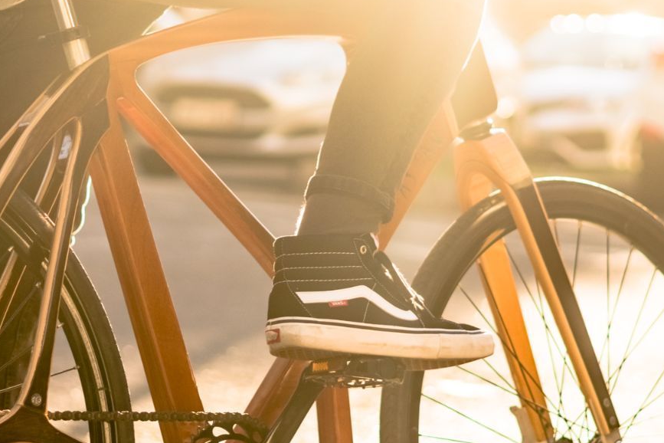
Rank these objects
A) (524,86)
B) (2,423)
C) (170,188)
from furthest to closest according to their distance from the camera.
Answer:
(524,86), (170,188), (2,423)

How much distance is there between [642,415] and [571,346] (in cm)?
223

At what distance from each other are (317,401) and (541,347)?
0.60 m

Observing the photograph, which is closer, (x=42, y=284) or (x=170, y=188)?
(x=42, y=284)

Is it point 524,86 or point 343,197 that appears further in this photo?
point 524,86

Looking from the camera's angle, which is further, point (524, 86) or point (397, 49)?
point (524, 86)

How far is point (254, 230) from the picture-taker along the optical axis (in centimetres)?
261

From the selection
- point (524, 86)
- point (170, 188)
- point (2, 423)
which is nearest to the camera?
point (2, 423)

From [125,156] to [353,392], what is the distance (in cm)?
286

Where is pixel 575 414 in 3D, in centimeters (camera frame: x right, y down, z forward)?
(42, 33, 288)

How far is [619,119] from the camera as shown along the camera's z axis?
17183mm

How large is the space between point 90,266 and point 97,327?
16.3 ft

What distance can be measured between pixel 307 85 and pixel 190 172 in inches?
388

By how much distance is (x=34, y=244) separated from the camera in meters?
2.26

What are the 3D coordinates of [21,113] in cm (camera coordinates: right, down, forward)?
(-49, -17, 258)

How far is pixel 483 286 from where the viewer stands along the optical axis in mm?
2885

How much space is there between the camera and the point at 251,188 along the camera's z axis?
12.7 metres

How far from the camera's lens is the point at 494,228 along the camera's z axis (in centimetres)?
279

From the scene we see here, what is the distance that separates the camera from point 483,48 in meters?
2.94

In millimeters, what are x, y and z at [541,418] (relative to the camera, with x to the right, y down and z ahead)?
(360, 339, 2866)

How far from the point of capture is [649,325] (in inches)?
131

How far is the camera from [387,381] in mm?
2456

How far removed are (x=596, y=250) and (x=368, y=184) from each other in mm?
817
